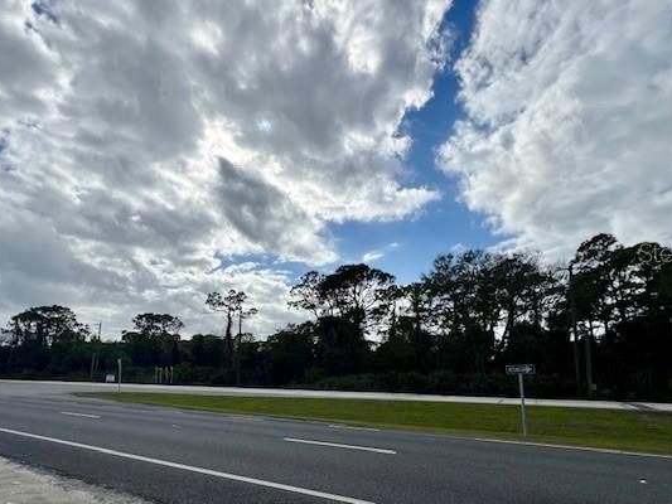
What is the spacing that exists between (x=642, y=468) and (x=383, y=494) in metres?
5.29

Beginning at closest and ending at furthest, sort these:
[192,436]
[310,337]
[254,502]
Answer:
[254,502]
[192,436]
[310,337]

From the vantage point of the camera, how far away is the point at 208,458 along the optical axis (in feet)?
30.5

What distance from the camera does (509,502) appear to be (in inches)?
246

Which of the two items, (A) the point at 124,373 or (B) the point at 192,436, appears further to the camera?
(A) the point at 124,373

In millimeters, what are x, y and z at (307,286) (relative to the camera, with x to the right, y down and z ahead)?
(-4103, 4998, 73632)

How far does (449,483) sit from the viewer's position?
7.27 metres

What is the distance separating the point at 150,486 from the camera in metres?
7.04

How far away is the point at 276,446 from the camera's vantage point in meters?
10.9

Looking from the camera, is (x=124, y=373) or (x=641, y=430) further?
(x=124, y=373)

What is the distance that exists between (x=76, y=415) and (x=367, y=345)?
51.2m

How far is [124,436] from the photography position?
40.8 ft

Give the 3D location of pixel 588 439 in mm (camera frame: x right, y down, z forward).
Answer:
(7080, 5261, 14157)

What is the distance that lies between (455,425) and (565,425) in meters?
3.98

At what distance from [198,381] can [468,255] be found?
37.0m

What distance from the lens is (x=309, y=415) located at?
73.7 feet

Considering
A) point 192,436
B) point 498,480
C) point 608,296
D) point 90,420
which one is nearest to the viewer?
point 498,480

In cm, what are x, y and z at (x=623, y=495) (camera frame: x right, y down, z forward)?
(381, 323, 666)

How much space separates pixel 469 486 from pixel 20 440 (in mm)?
10174

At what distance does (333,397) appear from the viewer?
31.6 m

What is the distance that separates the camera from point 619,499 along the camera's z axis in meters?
6.46

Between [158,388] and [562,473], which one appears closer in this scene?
[562,473]

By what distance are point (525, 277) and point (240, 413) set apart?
1598 inches
